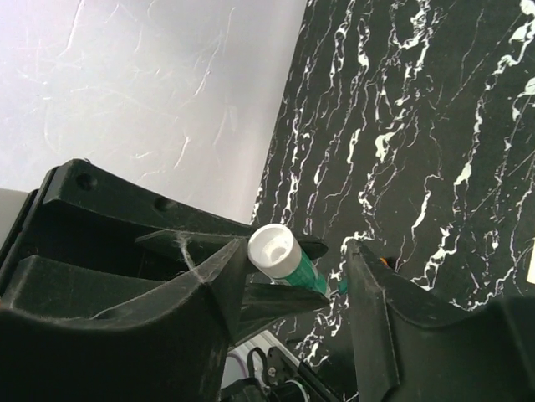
- depth of the small white cap: 15 cm.
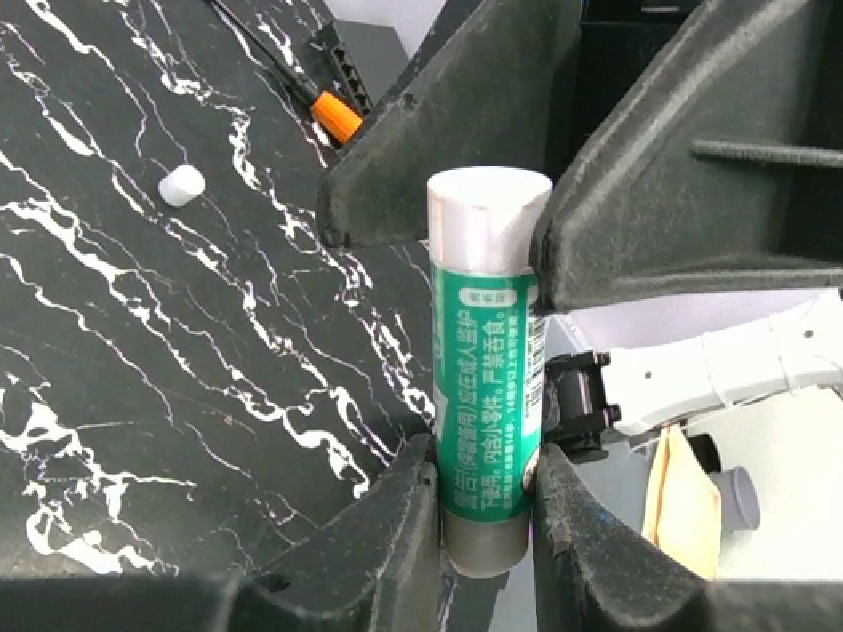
- depth of the small white cap located at (183, 183): 44 cm.
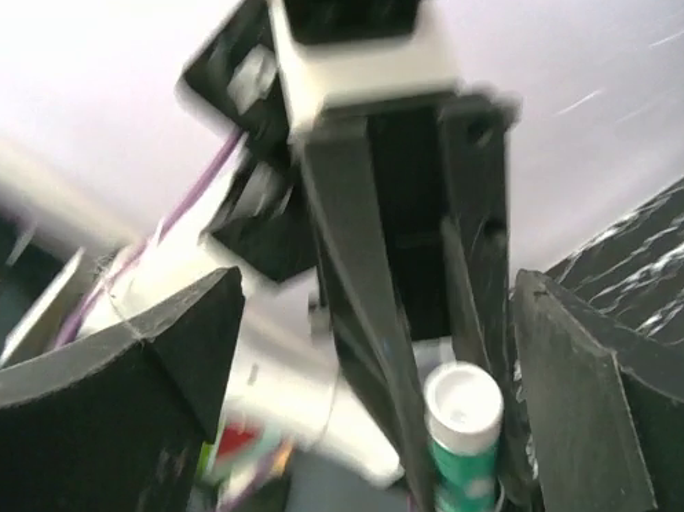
- depth of the small white cap located at (464, 397): 15 cm.
